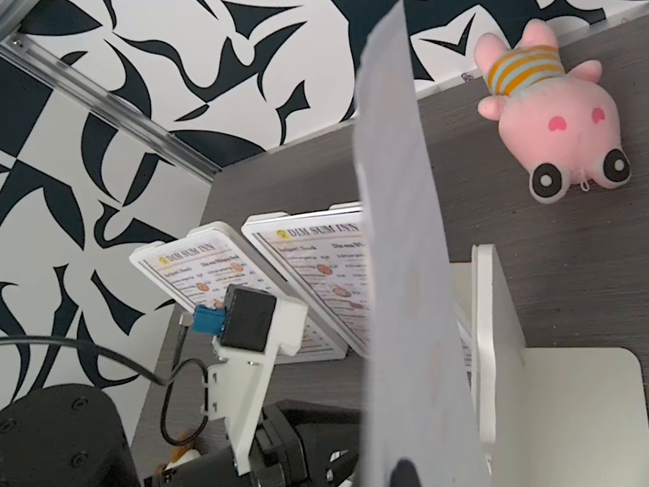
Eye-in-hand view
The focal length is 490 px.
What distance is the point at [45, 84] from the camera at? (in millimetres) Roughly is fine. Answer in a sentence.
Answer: The camera's distance to the point at [45, 84] comes out to 873 millimeters.
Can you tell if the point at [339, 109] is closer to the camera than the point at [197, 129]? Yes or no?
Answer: Yes
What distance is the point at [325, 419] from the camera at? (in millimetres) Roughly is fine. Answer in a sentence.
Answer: The point at [325, 419] lies at roughly 339 millimeters from the camera.
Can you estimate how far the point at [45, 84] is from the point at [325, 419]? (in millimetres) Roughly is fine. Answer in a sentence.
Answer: The point at [325, 419] and the point at [45, 84] sit about 782 millimeters from each other.
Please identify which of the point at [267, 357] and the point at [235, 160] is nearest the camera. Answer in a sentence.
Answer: Out of the point at [267, 357] and the point at [235, 160], closest to the camera is the point at [267, 357].
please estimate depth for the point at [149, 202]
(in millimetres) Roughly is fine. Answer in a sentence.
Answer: In this image, the depth of the point at [149, 202] is roughly 978 millimeters.
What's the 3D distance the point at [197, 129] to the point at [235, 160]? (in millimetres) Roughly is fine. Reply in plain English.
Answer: Straight-line distance, the point at [197, 129] to the point at [235, 160]: 98 millimeters.
